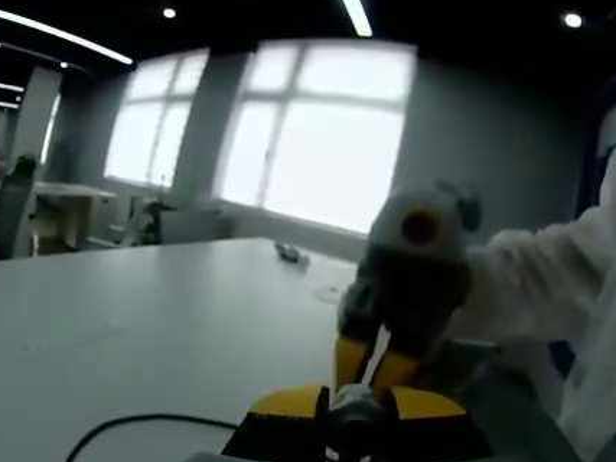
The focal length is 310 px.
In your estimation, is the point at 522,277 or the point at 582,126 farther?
the point at 582,126

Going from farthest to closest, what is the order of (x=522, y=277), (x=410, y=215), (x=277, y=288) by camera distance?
(x=277, y=288)
(x=522, y=277)
(x=410, y=215)

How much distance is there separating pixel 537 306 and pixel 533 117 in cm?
238.9

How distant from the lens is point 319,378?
22.69 inches

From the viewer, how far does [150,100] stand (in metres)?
3.29

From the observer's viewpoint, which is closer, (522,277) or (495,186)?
(522,277)

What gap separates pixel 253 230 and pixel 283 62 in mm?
1652

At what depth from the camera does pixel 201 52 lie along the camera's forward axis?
299.0 cm

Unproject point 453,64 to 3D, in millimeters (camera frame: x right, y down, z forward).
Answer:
(1150, -1427, 2068)

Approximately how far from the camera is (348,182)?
2472mm

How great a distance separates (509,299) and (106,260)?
1227 millimetres

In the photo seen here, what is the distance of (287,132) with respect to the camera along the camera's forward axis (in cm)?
266.7

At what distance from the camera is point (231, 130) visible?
2.87 m

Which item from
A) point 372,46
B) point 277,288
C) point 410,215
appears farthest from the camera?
point 372,46

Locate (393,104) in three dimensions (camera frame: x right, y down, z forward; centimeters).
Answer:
(67.0, -105.6, 230.7)

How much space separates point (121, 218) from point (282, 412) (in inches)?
165.42

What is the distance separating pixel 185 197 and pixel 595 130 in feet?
12.59

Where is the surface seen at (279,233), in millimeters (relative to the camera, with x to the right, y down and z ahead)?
(-258, 18, 2719)

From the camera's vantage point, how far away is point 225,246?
176.4cm

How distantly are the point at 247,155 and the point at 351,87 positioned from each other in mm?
1141

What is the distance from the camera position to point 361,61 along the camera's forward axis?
2391 millimetres

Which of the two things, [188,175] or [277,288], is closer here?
[277,288]

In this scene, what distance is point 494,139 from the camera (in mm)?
1981
